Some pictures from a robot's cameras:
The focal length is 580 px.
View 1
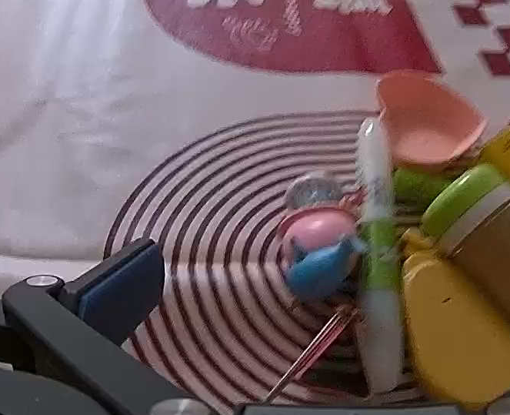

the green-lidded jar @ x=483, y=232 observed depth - 23.9 centimeters.
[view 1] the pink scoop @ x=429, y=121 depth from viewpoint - 33.5 centimeters.
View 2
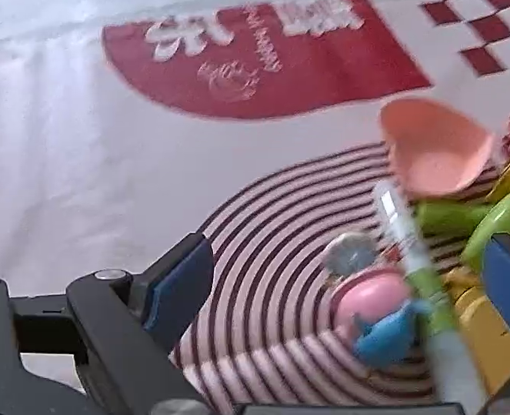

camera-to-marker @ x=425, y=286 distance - 25.4 centimeters.
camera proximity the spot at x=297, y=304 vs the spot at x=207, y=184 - The spot at x=297, y=304.
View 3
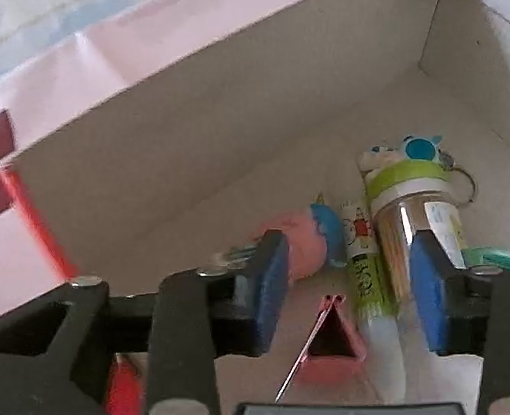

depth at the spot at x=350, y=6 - 28.8 centimeters.
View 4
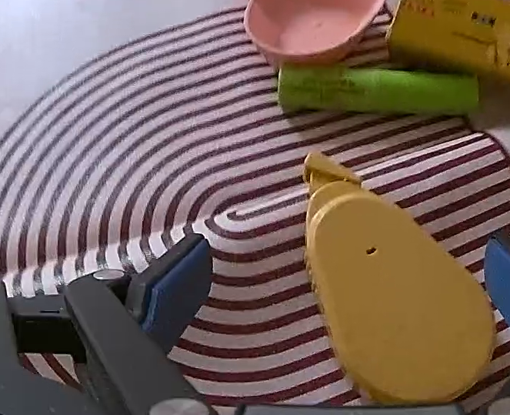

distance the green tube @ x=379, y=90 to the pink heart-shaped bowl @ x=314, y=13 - 6.1 centimeters.
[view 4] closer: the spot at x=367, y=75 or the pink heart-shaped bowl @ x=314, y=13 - The spot at x=367, y=75.
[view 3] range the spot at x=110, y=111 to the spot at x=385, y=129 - 18.9 centimeters.
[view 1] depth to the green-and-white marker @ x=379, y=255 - 25.0 centimeters.
